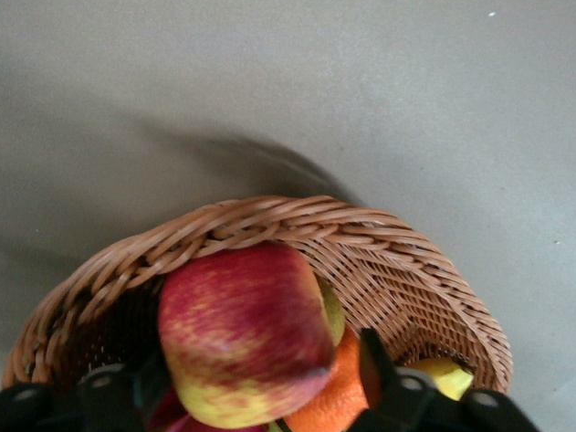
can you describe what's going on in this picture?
a woven wicker basket with several pieces of fruit in it sits against a plain grey surface, with a big red and yellow apple most visible. dark gripper fingers reach in from the bottom edge, and the basket casts a soft shadow.
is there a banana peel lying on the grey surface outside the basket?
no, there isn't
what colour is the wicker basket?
light brown
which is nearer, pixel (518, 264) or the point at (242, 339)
point at (242, 339)
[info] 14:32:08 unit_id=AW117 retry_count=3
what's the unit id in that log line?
the unit id is AW117.
